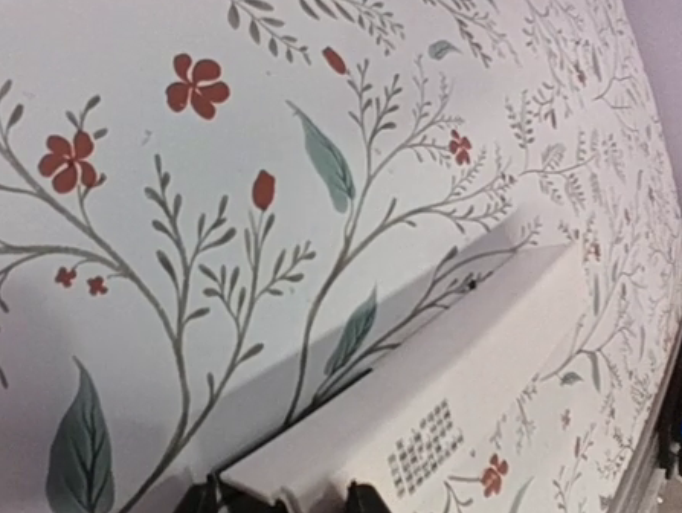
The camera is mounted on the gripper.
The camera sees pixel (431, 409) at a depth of 11.7 centimetres.
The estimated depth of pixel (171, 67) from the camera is 10.7 centimetres.
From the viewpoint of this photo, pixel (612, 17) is 40.9 centimetres away.
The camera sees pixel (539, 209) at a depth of 22.4 centimetres.
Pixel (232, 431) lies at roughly 11.0 centimetres from the camera.
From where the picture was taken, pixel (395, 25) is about 16.7 centimetres away.
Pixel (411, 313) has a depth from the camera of 15.4 centimetres.
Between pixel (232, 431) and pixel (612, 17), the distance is 48.5 centimetres.
